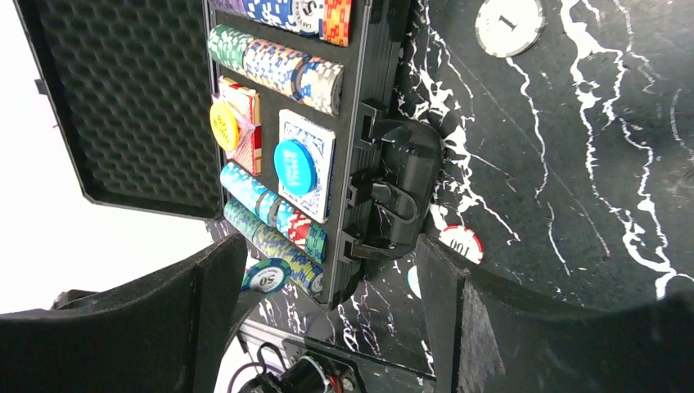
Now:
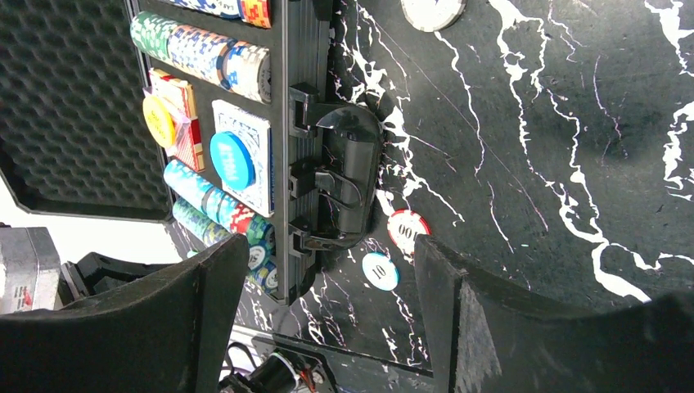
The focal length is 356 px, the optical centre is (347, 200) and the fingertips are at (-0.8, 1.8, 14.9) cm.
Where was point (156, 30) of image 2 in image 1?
[233, 43]
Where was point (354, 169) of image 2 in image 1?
[412, 182]
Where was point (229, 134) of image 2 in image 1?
[295, 142]
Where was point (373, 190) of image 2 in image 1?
[428, 204]
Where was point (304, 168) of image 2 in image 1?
[362, 178]
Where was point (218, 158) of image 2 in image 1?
[282, 164]
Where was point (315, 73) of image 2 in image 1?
[382, 90]
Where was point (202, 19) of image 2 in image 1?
[279, 34]
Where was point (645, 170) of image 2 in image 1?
out of view
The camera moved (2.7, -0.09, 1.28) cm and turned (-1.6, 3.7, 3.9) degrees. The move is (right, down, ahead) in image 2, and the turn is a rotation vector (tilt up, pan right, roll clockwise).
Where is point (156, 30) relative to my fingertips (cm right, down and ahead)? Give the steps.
Match in image 1: (233, 43)
Lens distortion: small
Without the rotation = (233, 43) rotated by (1.6, -3.7, -3.9) degrees = (194, 36)
Disparity in x = 194 - 156 = 38 px
Pixels from centre = 194 - 347 = -153 px
Depth = (focal length * move right - pixels from centre * move ahead) / disparity = (356 * 2.7 - (-153) * 1.28) / 38 = (961.2 - (-195.84)) / 38 = 1157.04 / 38 = 30.4 cm
Right of the camera ~ -16.5 cm
Down from the camera ~ -14.7 cm
From the fingertips = (right, down, depth) - fingertips = (-16.5, -14.7, 30.4) - (-0.8, 1.8, 14.9) = (-15.7, -16.5, 15.5) cm
Is that point where the fingertips would close? no
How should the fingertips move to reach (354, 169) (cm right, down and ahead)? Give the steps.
Match in image 1: (412, 182)
Lens distortion: small
Without the rotation = (412, 182) rotated by (1.6, -3.7, -3.9) degrees = (387, 169)
Disparity in x = 387 - 354 = 33 px
Pixels from centre = 387 - 347 = 40 px
Depth = (focal length * move right - pixels from centre * move ahead) / disparity = (356 * 2.7 - 40 * 1.28) / 33 = (961.2 - 51.2) / 33 = 910 / 33 = 27.6 cm
Right of the camera = (x - centre x) * depth / focal length = (354 - 347) * 27.6 / 356 = 0.5 cm
Down from the camera = (y - centre y) * depth / focal length = (169 - 200) * 27.6 / 356 = -2.4 cm
From the fingertips = (right, down, depth) - fingertips = (0.5, -2.4, 27.6) - (-0.8, 1.8, 14.9) = (1.3, -4.2, 12.7) cm
Is that point where the fingertips would close? no
